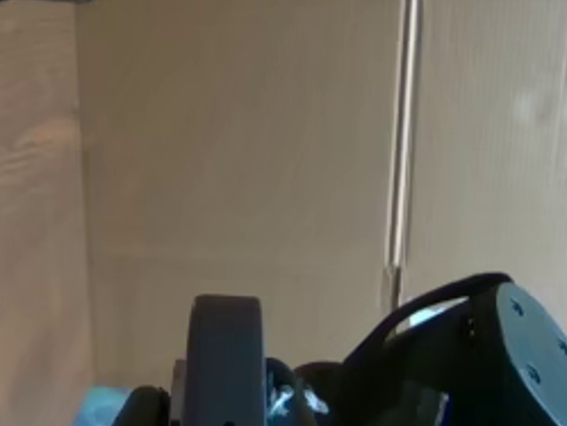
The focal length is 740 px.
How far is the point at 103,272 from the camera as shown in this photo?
1080 mm

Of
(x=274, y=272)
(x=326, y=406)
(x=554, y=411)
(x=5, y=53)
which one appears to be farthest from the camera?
(x=274, y=272)

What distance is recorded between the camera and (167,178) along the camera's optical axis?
103.9cm

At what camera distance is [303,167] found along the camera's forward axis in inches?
40.64

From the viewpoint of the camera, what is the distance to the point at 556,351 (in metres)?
0.28

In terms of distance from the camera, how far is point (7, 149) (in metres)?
0.74

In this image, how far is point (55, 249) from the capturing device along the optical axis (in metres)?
0.92

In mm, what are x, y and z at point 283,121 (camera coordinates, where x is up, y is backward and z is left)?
(125, -1013, 2)

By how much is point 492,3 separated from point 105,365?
0.75m

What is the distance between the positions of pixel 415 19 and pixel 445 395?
780mm

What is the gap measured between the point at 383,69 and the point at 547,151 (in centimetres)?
23.9

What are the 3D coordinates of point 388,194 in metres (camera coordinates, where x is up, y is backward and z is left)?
(0.026, -1.041, -0.139)

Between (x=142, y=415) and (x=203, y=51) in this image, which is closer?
(x=142, y=415)

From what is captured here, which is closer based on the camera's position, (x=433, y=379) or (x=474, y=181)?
(x=433, y=379)

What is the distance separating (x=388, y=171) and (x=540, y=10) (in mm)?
277

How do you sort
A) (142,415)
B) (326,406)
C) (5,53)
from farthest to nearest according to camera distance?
(5,53) > (326,406) > (142,415)

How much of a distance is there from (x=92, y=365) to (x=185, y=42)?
0.52m

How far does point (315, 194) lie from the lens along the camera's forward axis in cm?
104.4

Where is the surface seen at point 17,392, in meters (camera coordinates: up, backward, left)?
(-0.199, -0.796, 0.293)

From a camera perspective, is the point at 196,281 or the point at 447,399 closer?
the point at 447,399

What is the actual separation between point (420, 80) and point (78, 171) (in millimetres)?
479

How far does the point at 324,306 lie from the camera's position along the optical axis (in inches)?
43.15

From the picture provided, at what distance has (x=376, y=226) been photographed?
41.60 inches
